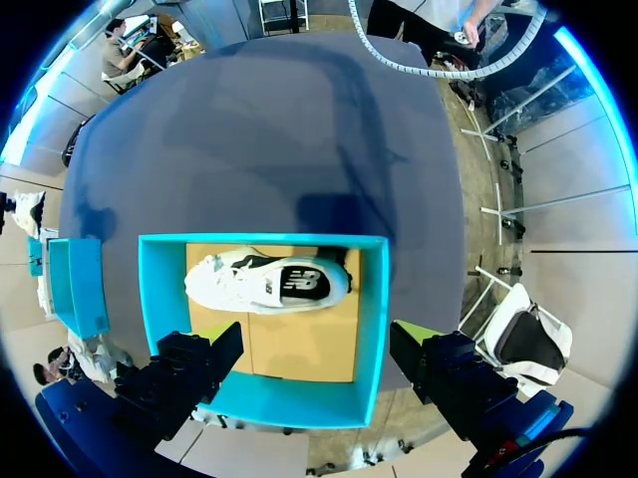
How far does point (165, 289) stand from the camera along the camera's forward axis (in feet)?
1.027

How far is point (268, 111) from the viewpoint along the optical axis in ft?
1.295

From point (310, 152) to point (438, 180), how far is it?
274 mm

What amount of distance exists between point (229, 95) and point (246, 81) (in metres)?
0.058

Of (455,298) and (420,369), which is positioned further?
(455,298)

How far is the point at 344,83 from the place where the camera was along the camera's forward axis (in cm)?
39.3

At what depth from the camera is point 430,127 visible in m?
0.385

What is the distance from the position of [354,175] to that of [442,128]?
0.886 feet

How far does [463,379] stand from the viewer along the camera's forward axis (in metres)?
0.047

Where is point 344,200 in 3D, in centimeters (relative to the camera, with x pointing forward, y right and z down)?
(38.5, 5.1, -8.1)

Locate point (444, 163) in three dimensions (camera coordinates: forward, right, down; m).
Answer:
(0.383, 0.282, -0.178)

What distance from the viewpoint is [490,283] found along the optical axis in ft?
3.295

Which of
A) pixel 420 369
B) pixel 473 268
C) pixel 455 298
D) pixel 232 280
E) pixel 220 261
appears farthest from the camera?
pixel 473 268

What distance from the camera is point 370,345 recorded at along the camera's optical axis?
281 millimetres

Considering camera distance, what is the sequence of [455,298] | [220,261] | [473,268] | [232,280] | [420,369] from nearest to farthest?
1. [420,369]
2. [232,280]
3. [220,261]
4. [455,298]
5. [473,268]

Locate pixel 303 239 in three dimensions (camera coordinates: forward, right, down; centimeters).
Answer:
(24.4, -1.6, -0.5)

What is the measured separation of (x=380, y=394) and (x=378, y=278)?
4.381ft

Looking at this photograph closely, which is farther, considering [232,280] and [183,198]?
[183,198]

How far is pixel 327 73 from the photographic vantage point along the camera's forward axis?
39.5cm

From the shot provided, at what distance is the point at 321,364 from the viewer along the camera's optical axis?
1.219 ft

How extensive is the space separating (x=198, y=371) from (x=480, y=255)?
1.585 metres

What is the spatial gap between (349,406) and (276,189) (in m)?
0.426

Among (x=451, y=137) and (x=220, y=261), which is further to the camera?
(x=451, y=137)
